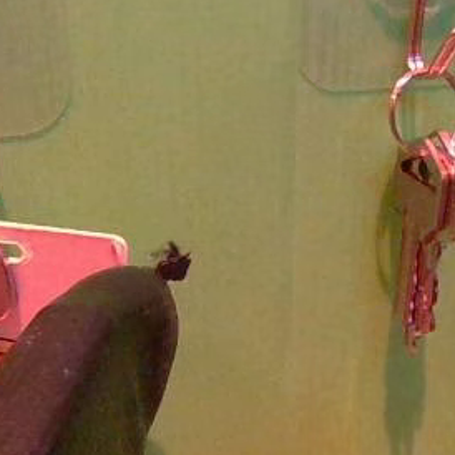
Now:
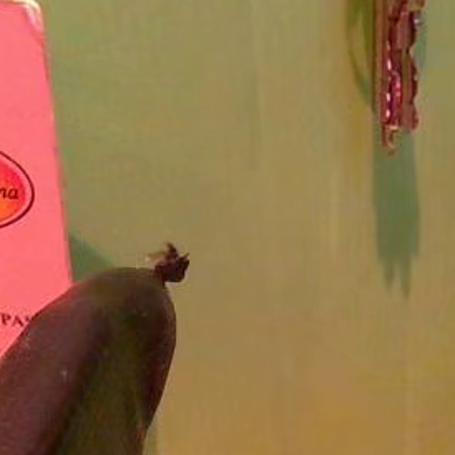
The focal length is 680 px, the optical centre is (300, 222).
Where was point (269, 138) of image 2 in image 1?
[297, 333]
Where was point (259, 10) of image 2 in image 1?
[300, 223]
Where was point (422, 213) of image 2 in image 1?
[428, 397]
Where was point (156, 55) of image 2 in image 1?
[205, 262]
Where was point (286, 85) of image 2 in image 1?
[317, 287]
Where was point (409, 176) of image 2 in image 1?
[419, 365]
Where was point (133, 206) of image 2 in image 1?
[165, 394]
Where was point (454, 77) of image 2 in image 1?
out of view
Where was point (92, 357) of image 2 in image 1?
on the gripper
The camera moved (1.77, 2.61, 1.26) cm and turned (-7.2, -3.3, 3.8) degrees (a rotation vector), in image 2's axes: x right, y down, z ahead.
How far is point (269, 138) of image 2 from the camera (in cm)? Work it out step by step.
Same point in image 1: (297, 333)
Lens distortion: small
Corrected for the turn = (297, 333) rotated by (7.2, 3.3, -3.8) degrees = (340, 245)
Disparity in y = 245 - 138 = 107 px
Pixels from centre = 245 - 222 = 23 px
Depth = (focal length * move down - pixels from centre * move ahead) / disparity = (680 * 2.61 - 23 * 1.26) / 107 = (1774.8 - 28.98) / 107 = 1745.82 / 107 = 16.3 cm
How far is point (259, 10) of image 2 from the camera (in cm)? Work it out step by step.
Same point in image 1: (300, 223)
Lens distortion: small
Corrected for the turn = (300, 223) rotated by (7.2, 3.3, -3.8) degrees = (337, 136)
Disparity in y = 136 - 10 = 126 px
Pixels from centre = 136 - 222 = -86 px
Depth = (focal length * move down - pixels from centre * move ahead) / disparity = (680 * 2.61 - (-86) * 1.26) / 126 = (1774.8 - (-108.36)) / 126 = 1883.16 / 126 = 14.9 cm
